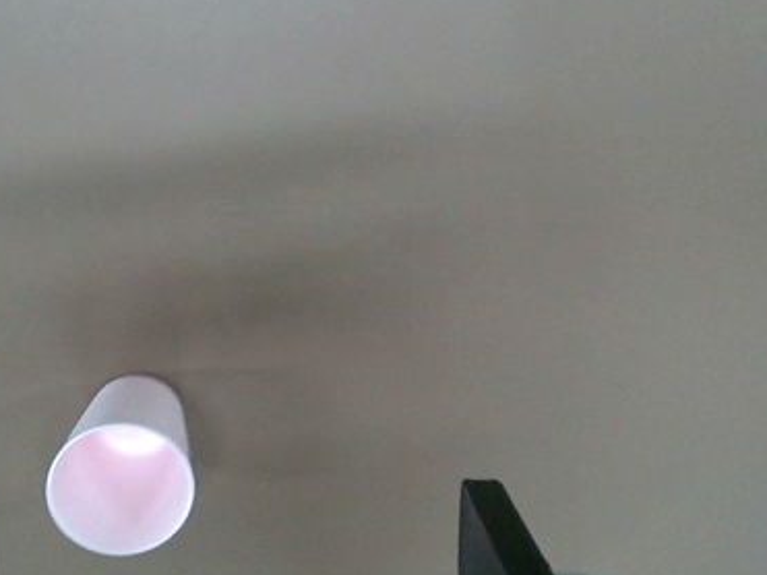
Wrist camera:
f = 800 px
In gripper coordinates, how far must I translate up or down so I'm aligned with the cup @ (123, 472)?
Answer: Down 13.0 centimetres
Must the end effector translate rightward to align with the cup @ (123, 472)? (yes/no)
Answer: No
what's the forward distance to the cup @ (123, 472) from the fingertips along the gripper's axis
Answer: Roughly 30.1 centimetres
